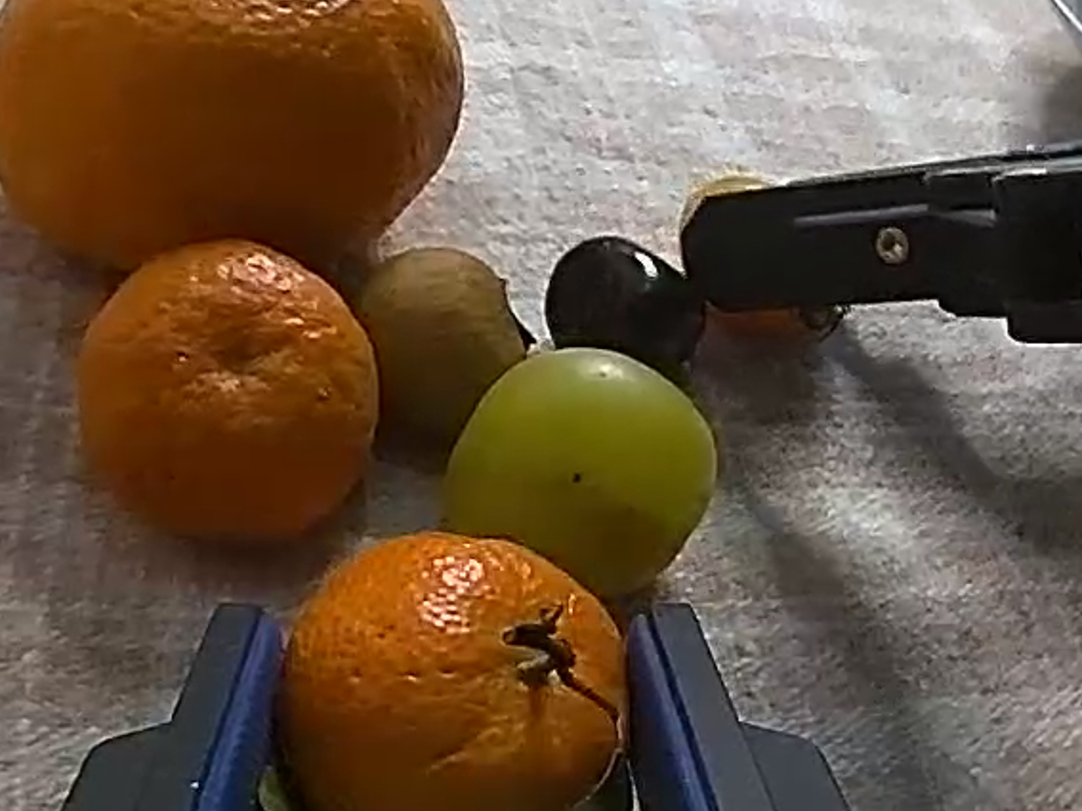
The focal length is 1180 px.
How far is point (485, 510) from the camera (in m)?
0.14
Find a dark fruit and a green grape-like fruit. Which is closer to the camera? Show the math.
Dark fruit: at (617, 300), depth ≈ 16.9 cm
Green grape-like fruit: at (579, 472), depth ≈ 13.6 cm
Comparison: 13.6 < 16.9
Answer: green grape-like fruit
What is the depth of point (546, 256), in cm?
19.7
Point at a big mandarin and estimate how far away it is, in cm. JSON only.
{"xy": [222, 62], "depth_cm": 14.6}
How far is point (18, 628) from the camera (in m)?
0.13
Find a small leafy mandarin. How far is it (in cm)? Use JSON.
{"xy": [451, 691], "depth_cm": 9.8}
